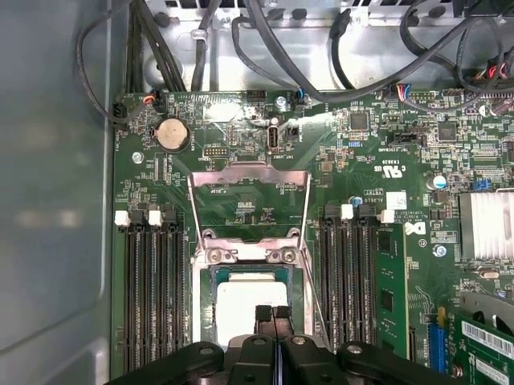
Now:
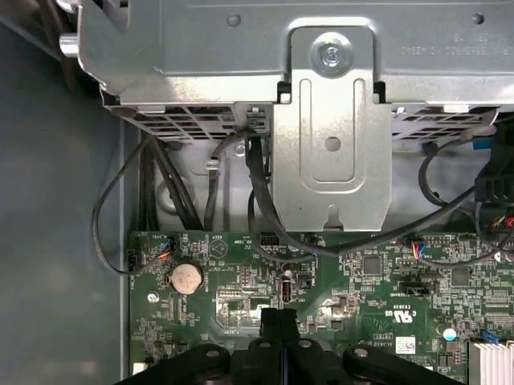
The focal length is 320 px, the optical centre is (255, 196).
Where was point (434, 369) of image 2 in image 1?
[426, 225]
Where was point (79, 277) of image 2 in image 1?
[61, 84]
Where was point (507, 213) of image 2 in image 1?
[489, 64]
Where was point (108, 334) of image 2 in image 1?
[89, 176]
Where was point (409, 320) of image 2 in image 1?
[399, 175]
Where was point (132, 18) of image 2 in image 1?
out of view
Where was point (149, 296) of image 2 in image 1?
[134, 155]
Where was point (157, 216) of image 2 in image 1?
[144, 86]
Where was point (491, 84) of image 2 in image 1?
out of view
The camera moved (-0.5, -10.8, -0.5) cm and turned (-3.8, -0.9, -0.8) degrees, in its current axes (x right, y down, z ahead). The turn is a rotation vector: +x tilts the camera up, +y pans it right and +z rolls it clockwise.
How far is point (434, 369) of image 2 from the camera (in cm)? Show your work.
In image 1: (426, 225)
Lens distortion: small
Without the rotation = (426, 225) rotated by (3.8, 0.9, 0.8) degrees = (432, 206)
Disparity in y = 206 - 369 = -163 px
Pixels from centre = 206 - 196 = 10 px
Depth = (focal length * move down - pixels from centre * move ahead) / disparity = (320 * (-10.8) - 10 * (-0.5)) / (-163) = (-3456 - (-5)) / (-163) = -3451 / (-163) = 21.2 cm
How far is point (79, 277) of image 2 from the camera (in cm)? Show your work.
In image 1: (61, 84)
Lens distortion: small
Without the rotation = (61, 84) rotated by (3.8, 0.9, 0.8) degrees = (65, 58)
Disparity in y = 58 - 277 = -219 px
Pixels from centre = 58 - 196 = -138 px
Depth = (focal length * move down - pixels from centre * move ahead) / disparity = (320 * (-10.8) - (-138) * (-0.5)) / (-219) = (-3456 - 69) / (-219) = -3525 / (-219) = 16.1 cm
